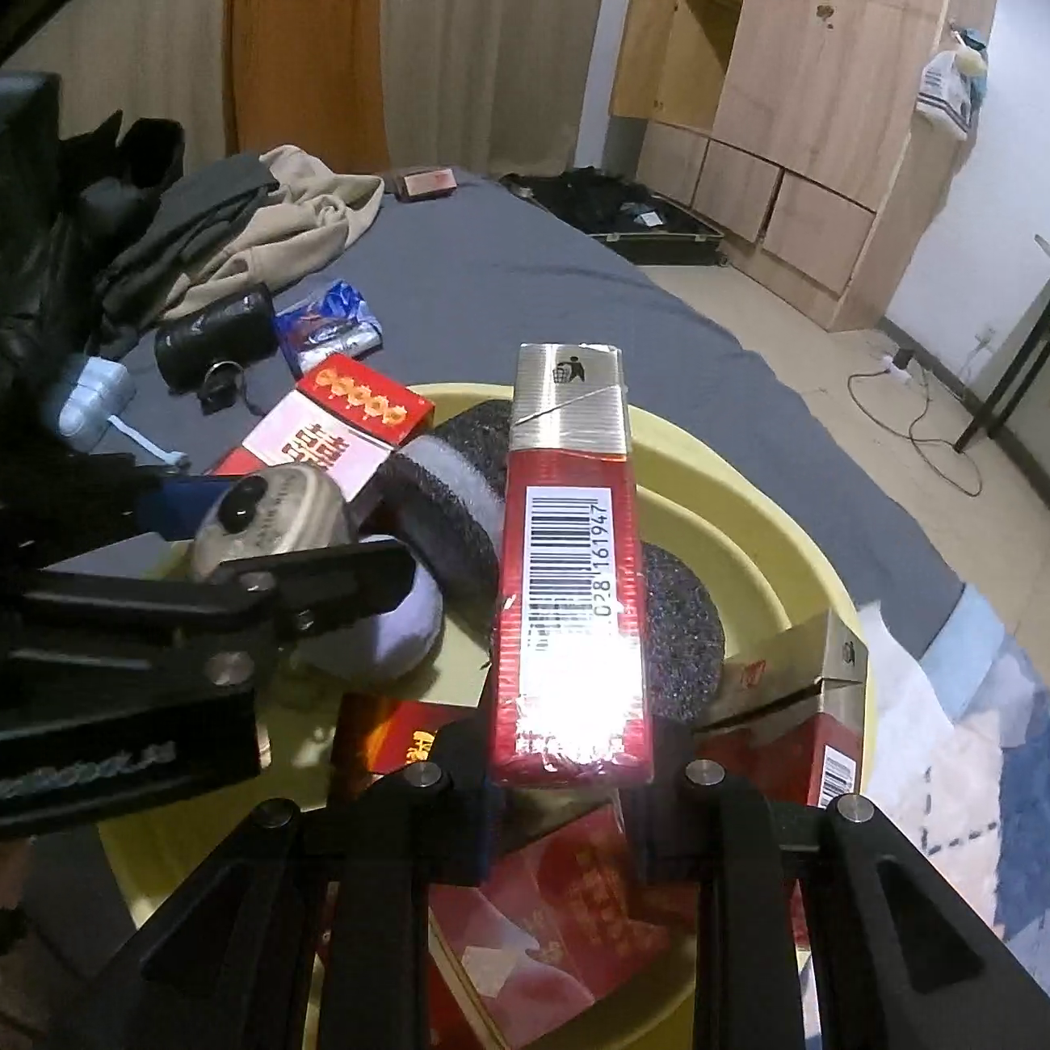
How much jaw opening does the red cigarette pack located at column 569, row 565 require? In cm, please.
Roughly 2.5cm.
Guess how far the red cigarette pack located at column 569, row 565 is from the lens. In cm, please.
Roughly 8.5cm.
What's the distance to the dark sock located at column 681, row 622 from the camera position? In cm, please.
Roughly 14.0cm.
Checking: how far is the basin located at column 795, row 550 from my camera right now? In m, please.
Roughly 0.165m.
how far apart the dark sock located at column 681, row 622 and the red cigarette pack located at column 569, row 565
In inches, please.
Roughly 2.7in.
